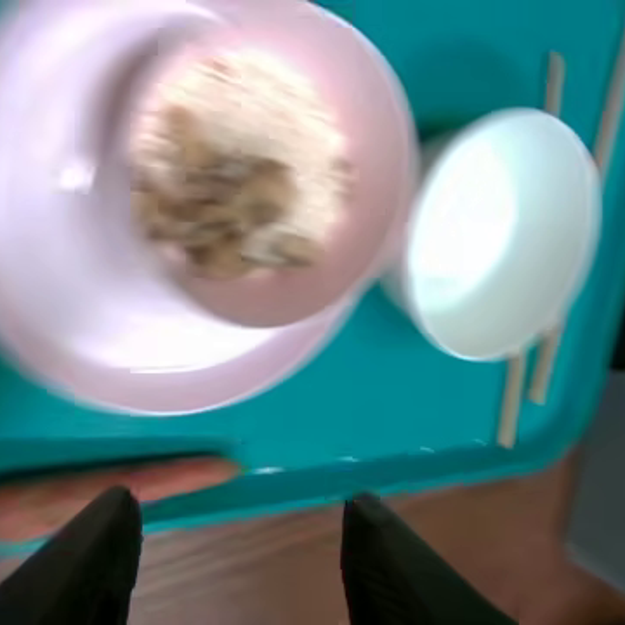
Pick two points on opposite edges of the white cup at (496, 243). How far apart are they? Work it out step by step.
True size ≈ 11.8 cm
Edges: (460, 357), (538, 112)
Size in pixels = √((538 − 460)² + (357 − 112)²) = 257 px
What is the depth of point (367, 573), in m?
0.08
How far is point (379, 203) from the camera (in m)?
0.24
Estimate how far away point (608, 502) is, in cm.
40.2
